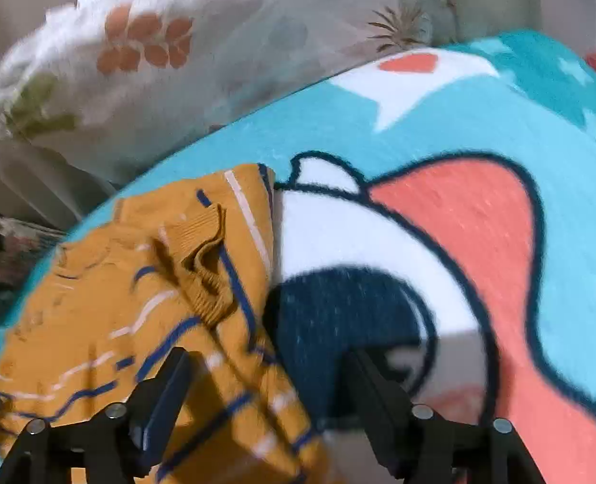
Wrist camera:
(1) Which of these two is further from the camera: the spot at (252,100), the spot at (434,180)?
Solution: spot at (252,100)
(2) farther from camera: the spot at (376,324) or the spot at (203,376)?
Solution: spot at (376,324)
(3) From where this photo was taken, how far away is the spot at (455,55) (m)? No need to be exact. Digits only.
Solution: 0.21
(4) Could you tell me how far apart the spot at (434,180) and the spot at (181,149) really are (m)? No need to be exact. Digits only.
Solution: 0.24
